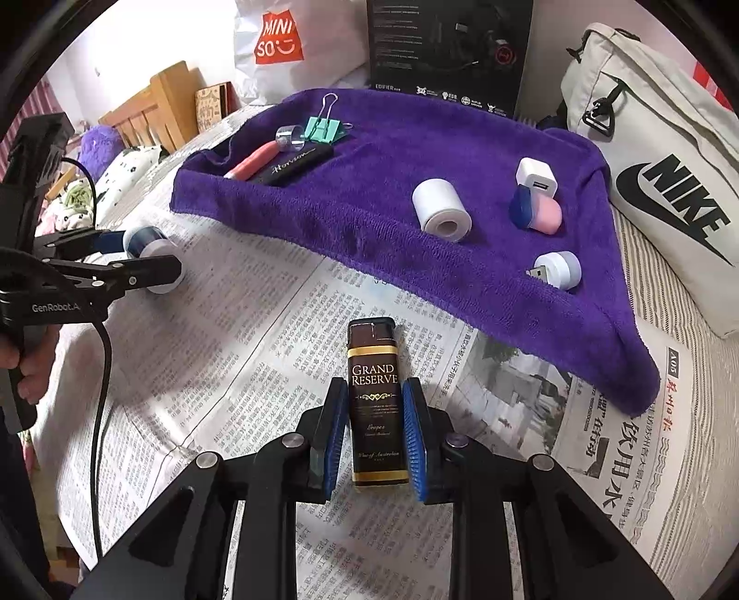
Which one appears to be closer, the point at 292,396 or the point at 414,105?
the point at 292,396

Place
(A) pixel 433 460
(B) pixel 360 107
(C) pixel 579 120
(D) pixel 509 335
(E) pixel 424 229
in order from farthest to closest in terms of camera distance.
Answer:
(B) pixel 360 107, (C) pixel 579 120, (E) pixel 424 229, (D) pixel 509 335, (A) pixel 433 460

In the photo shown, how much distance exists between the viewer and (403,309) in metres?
0.150

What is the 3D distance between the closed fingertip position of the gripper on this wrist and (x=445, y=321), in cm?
5.1

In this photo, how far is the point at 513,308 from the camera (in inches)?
4.68

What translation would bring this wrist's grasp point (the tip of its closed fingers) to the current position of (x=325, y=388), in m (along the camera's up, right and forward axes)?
(0.001, -0.025, 0.000)

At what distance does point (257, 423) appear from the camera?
0.120m

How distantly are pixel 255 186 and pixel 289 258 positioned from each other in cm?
5.3

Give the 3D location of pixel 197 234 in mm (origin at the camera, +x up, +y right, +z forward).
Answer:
(64, -144, 192)

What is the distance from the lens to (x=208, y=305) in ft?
0.516

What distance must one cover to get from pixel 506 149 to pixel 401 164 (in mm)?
109

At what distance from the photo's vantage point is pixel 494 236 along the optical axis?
168mm

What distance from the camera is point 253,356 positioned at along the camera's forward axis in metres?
0.139

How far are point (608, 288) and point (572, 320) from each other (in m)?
0.039

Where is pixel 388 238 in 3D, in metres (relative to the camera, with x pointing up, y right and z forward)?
(0.035, 0.006, 0.131)

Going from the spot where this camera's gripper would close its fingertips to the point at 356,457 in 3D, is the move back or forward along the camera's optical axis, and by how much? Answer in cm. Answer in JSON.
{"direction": "back", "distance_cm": 2.4}

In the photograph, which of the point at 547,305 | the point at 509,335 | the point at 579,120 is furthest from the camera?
the point at 579,120

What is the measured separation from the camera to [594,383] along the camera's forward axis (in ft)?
0.380

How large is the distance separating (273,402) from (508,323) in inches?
4.69

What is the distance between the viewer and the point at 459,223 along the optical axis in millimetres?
150

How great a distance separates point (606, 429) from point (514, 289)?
0.319ft

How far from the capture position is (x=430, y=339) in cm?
14.1

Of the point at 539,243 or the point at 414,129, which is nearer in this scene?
the point at 539,243

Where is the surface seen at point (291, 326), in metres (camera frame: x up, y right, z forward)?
(-0.006, -0.045, 0.147)

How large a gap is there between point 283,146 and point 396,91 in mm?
213

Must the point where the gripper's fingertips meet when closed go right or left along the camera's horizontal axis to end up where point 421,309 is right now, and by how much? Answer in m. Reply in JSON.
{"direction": "right", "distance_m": 0.023}

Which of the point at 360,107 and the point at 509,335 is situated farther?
the point at 360,107
